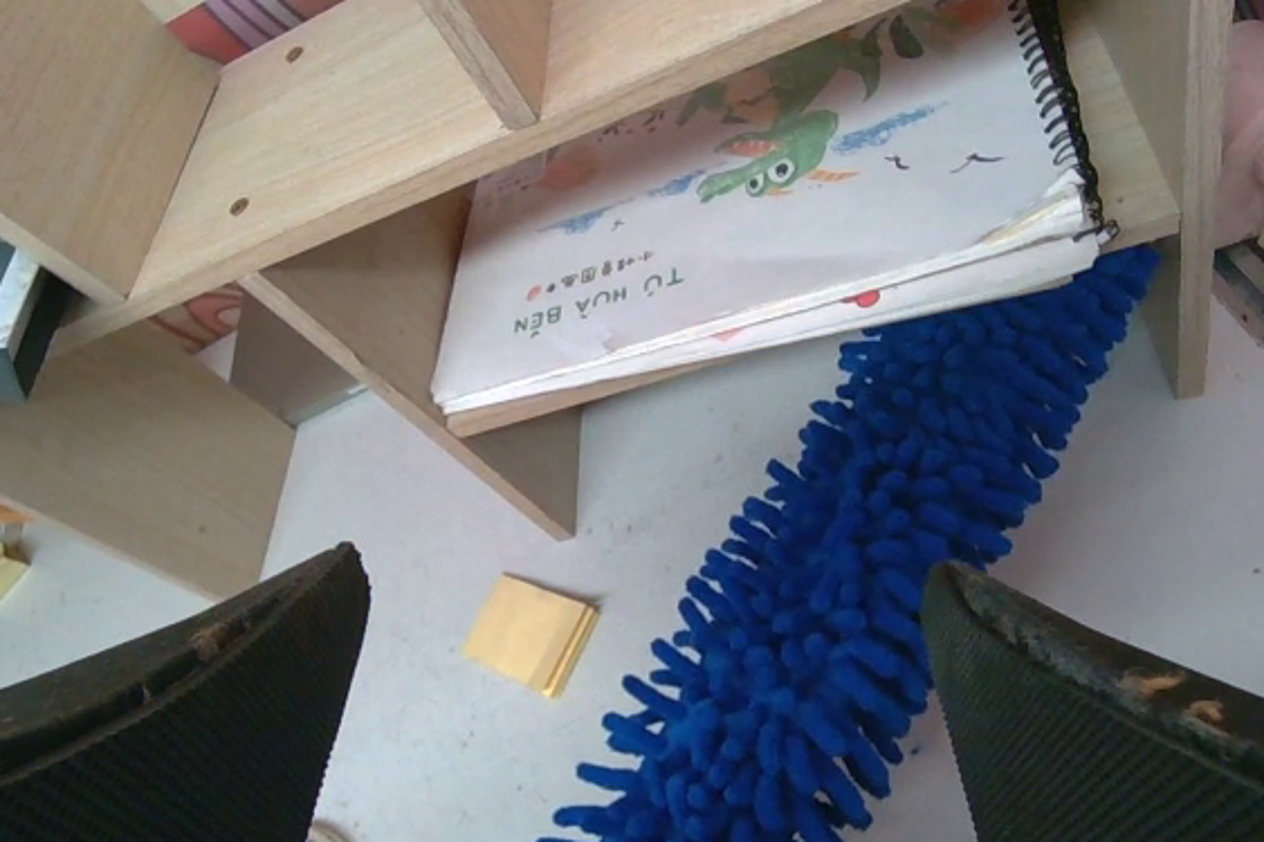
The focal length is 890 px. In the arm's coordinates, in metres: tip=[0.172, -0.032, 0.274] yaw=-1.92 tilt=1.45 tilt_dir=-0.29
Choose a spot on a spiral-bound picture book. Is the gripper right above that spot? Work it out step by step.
Spiral-bound picture book: pixel (887, 171)
Going straight down, the gripper lands at: (878, 788)
Error right in the image ≈ 0.041 m
Error up in the image ≈ 0.219 m
Image right, in the arm's axes = (cos(yaw), sin(yaw)) = (cos(-1.92), sin(-1.92)) = (-0.342, -0.940)
Image up, in the arm's axes = (-sin(yaw), cos(yaw)) = (0.940, -0.342)
Move = error right * image right + error up * image up = 0.041 * (-0.342, -0.940) + 0.219 * (0.940, -0.342) = (0.192, -0.113) m
Goal = tip + move = (0.172, -0.032) + (0.192, -0.113) = (0.364, -0.145) m
Length of the move = sqrt(0.192^2 + (-0.113)^2) = 0.223 m
Lined up (within 0.02 m)? 0.223 >= 0.02, so no
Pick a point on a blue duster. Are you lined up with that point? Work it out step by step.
Blue duster: pixel (768, 721)
Going straight down, the gripper lands at: (878, 788)
Error right in the image ≈ -0.028 m
Error up in the image ≈ 0.019 m
Image right, in the arm's axes = (cos(yaw), sin(yaw)) = (cos(-1.92), sin(-1.92)) = (-0.342, -0.940)
Image up, in the arm's axes = (-sin(yaw), cos(yaw)) = (0.940, -0.342)
Move = error right * image right + error up * image up = -0.028 * (-0.342, -0.940) + 0.019 * (0.940, -0.342) = (0.027, 0.020) m
Goal = tip + move = (0.172, -0.032) + (0.027, 0.020) = (0.199, -0.012) m
Length of the move = sqrt(0.027^2 + 0.020^2) = 0.034 m
Lined up (within 0.02 m)? 0.034 >= 0.02, so no
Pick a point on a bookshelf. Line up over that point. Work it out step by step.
Bookshelf: pixel (299, 171)
Going straight down, the gripper lands at: (878, 788)
Error right in the image ≈ -0.156 m
Error up in the image ≈ 0.204 m
Image right, in the arm's axes = (cos(yaw), sin(yaw)) = (cos(-1.92), sin(-1.92)) = (-0.342, -0.940)
Image up, in the arm's axes = (-sin(yaw), cos(yaw)) = (0.940, -0.342)
Move = error right * image right + error up * image up = -0.156 * (-0.342, -0.940) + 0.204 * (0.940, -0.342) = (0.245, 0.077) m
Goal = tip + move = (0.172, -0.032) + (0.245, 0.077) = (0.417, 0.045) m
Length of the move = sqrt(0.245^2 + 0.077^2) = 0.257 m
Lined up before the move (within 0.02 m)? 0.257 >= 0.02, so no
